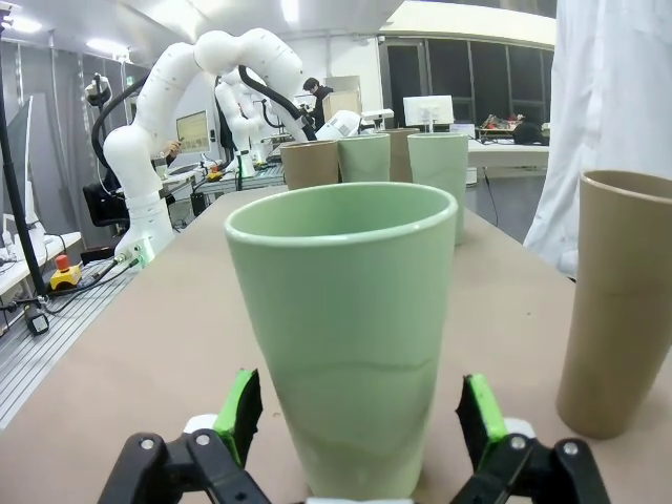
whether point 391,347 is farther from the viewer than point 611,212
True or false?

false

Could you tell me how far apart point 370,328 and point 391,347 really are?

approximately 0.013 metres

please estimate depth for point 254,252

approximately 0.116 metres

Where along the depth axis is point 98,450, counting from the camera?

approximately 0.226 metres

